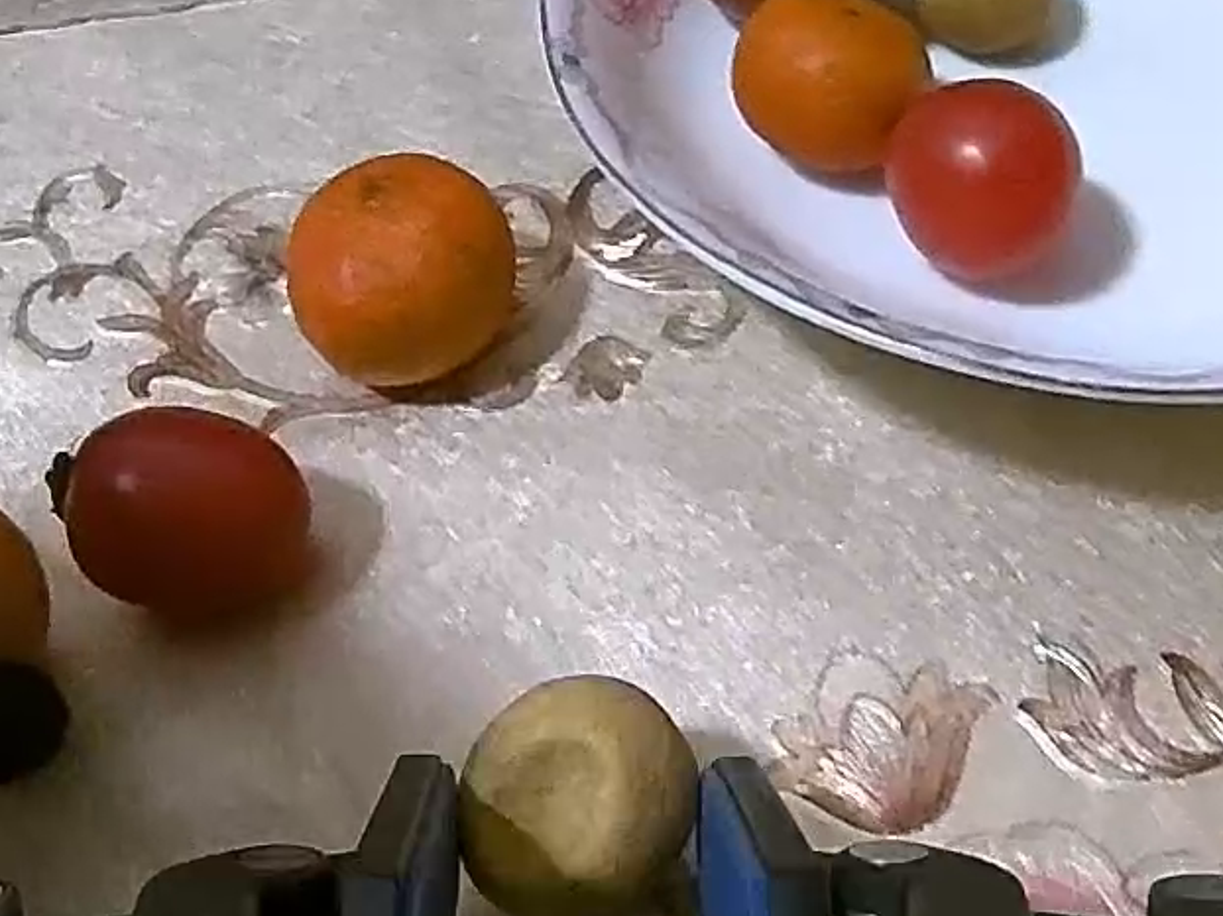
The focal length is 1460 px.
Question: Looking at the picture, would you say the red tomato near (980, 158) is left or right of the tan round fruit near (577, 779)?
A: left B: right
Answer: B

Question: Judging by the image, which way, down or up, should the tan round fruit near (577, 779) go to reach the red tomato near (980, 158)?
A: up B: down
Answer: A

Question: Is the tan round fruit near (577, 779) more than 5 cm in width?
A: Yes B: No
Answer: B

